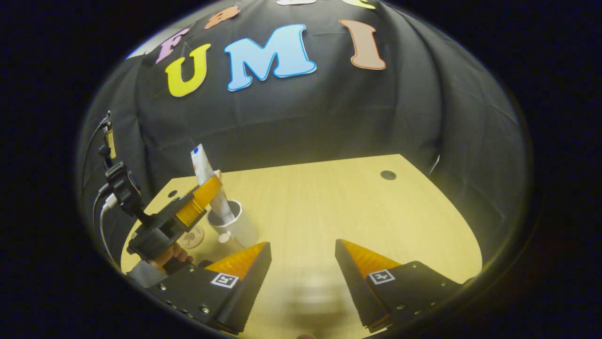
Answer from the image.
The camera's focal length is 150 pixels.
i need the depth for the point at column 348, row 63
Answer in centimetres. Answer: 39.6 centimetres or so.
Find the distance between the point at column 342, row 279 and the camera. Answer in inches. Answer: It's about 7.7 inches away.
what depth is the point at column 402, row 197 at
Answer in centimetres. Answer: I'd say 35.0 centimetres.
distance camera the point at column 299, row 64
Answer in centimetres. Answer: Around 41.1 centimetres.
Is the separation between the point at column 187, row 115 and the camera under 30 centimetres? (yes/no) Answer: No.
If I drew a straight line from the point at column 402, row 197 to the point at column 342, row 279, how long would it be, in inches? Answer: Around 11.6 inches, point to point.
